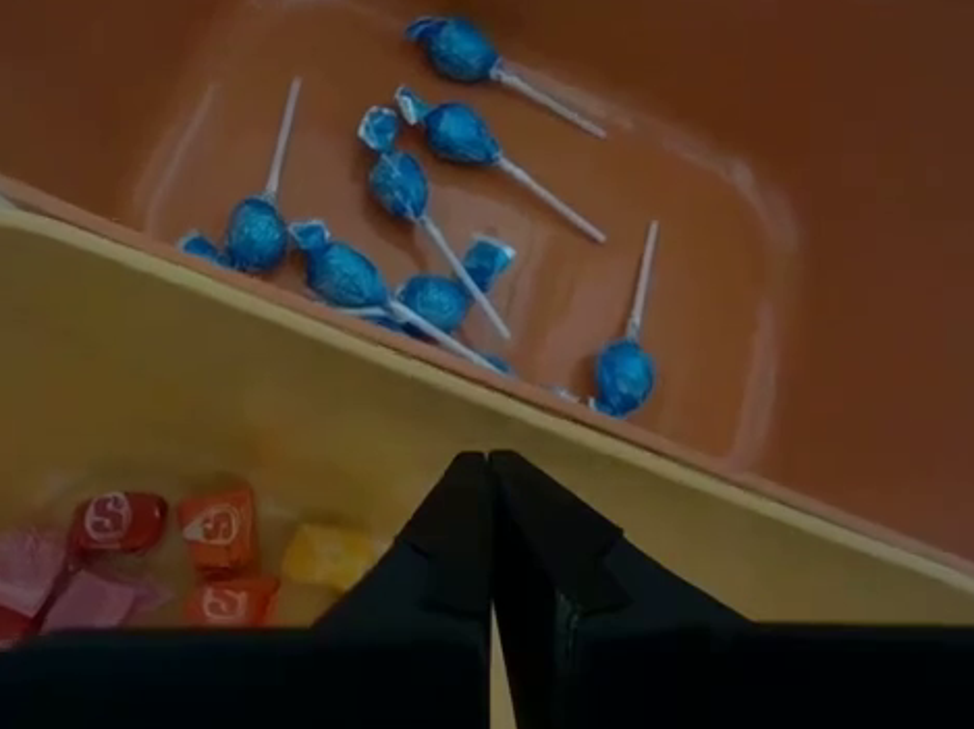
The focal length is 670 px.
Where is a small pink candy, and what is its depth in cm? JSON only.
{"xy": [21, 559], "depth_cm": 18.6}
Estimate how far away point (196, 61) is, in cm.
24.3
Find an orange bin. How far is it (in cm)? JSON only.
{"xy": [837, 144], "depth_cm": 25.3}
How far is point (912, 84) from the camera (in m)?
0.221
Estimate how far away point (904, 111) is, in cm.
22.7
